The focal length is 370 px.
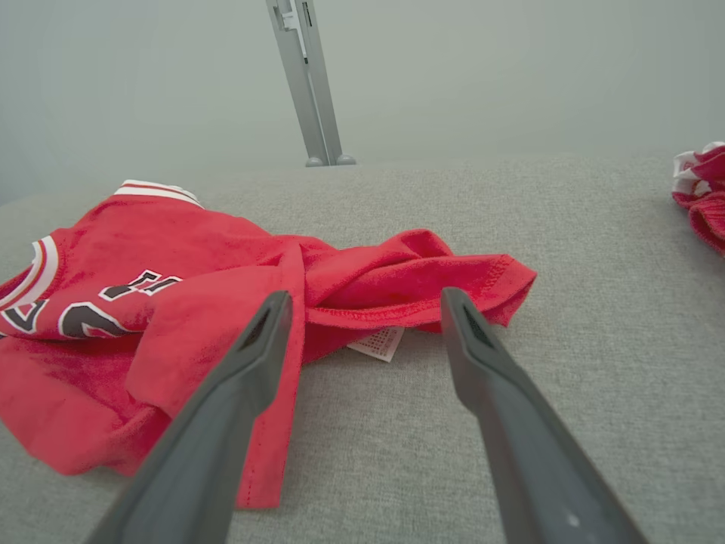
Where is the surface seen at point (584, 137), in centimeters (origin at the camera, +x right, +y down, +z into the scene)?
(39.4, -23.8, 66.4)

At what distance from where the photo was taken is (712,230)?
216 millimetres

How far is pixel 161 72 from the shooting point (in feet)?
2.318

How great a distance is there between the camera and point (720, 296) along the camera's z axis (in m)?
0.209

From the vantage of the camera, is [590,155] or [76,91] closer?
[590,155]

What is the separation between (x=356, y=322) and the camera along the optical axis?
0.598 ft

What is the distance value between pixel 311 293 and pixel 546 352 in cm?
12.7

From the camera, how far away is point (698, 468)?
150 mm

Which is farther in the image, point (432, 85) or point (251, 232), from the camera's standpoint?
point (432, 85)

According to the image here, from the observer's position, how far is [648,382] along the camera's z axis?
17.8 cm

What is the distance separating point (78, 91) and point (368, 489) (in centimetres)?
97.9

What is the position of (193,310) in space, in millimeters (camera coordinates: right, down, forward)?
(-79, 18, 173)

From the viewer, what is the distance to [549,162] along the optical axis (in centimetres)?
36.7

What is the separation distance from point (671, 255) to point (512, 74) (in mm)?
497

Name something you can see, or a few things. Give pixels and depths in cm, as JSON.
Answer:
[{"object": "small white label", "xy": [381, 343], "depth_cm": 21.6}]

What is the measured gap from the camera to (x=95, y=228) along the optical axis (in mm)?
313

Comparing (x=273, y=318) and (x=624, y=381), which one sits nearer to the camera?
(x=273, y=318)

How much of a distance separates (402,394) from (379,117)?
2.039 ft
